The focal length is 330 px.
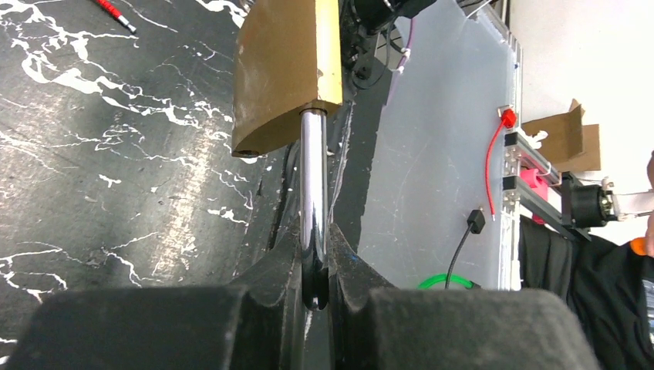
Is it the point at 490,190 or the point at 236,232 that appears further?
the point at 490,190

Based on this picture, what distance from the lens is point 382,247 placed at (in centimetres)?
46.4

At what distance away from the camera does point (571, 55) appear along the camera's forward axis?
217.6 centimetres

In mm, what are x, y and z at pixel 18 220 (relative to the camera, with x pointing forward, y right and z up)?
(239, -220, -23)

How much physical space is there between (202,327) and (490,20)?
953mm

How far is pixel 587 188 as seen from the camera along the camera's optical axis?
2.787 feet

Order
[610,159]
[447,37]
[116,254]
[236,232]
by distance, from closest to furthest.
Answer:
1. [116,254]
2. [236,232]
3. [447,37]
4. [610,159]

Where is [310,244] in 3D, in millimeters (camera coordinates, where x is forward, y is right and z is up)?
(102, -3, -17)

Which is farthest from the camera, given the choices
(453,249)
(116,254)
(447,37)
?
(447,37)

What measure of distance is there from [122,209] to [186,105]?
4.50 inches

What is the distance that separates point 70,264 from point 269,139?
23.2 cm

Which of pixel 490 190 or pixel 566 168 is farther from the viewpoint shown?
pixel 566 168

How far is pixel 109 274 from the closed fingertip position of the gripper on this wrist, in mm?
213

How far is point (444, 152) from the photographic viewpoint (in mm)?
592

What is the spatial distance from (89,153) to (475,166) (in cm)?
62.6

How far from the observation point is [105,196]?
0.273 metres

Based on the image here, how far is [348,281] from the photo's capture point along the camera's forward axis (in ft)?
0.267

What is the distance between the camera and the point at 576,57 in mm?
2149

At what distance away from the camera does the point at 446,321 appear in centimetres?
3.2

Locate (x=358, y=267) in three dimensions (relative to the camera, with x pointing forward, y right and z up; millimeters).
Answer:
(91, 10, -22)

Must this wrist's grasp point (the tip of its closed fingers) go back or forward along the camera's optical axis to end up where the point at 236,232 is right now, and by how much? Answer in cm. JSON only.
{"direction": "forward", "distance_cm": 19.0}

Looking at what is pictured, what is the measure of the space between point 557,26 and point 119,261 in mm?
3001

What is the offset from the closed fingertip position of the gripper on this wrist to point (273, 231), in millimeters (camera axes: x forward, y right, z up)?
(220, -50, -30)

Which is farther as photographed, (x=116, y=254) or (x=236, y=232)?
(x=236, y=232)

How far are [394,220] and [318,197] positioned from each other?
16.00 inches

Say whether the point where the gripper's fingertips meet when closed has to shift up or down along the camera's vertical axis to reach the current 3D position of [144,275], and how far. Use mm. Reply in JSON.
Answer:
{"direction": "down", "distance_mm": 57}

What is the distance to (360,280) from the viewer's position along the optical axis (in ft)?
0.267
